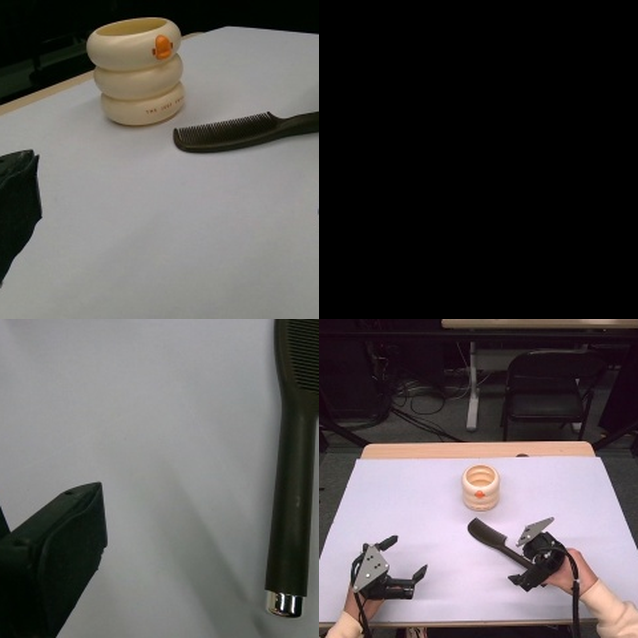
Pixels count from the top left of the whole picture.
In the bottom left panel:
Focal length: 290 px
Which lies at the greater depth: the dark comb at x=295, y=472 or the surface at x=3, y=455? surface at x=3, y=455
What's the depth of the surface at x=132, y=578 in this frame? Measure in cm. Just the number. 15.3
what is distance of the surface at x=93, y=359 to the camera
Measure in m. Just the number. 0.192
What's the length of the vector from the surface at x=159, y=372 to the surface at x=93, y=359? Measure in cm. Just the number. 4.5
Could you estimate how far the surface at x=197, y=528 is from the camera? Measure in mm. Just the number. 153
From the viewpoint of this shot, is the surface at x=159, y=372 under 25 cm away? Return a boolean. true
